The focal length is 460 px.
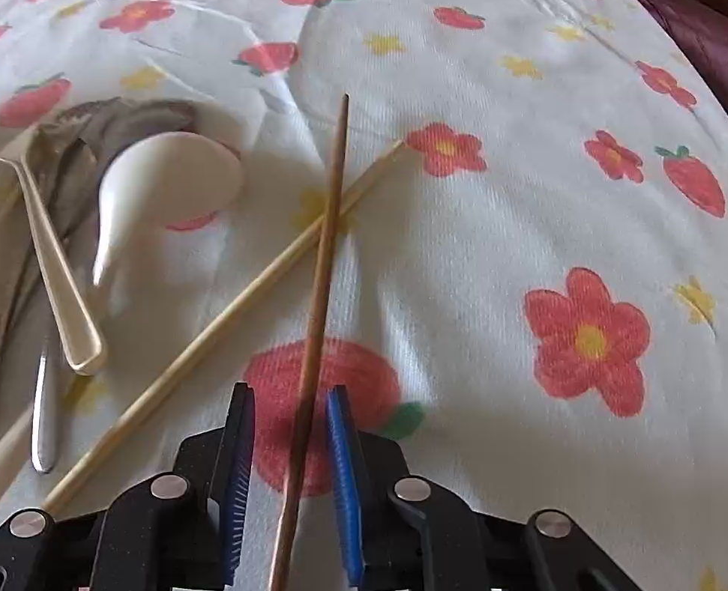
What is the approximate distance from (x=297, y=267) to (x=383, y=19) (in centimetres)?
19.2

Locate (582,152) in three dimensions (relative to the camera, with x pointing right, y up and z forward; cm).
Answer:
(11.0, 6.8, 20.2)

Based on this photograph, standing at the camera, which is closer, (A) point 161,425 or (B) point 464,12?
(A) point 161,425

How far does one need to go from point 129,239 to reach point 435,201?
112mm

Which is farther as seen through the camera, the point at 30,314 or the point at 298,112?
the point at 298,112

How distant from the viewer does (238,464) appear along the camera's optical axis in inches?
3.58

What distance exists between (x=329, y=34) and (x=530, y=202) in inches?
5.98

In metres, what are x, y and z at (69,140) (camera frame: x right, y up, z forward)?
(-0.124, 0.068, 0.161)

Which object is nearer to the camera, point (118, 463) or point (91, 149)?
point (118, 463)

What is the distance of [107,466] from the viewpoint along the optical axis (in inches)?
4.50

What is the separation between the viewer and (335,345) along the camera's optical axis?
142mm

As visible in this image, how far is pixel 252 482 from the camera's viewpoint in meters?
0.119

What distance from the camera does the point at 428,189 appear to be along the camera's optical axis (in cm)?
17.8

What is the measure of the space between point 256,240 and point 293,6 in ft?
0.641

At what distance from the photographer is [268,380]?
0.134 m

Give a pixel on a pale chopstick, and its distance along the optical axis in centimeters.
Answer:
[233, 306], 14.2 centimeters

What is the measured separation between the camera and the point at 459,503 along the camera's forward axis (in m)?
0.078

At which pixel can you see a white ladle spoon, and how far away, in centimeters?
[158, 201], 13.9 centimeters

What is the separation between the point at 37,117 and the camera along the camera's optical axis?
0.626 feet

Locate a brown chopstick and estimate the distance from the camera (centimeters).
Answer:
(316, 321), 14.4 centimeters
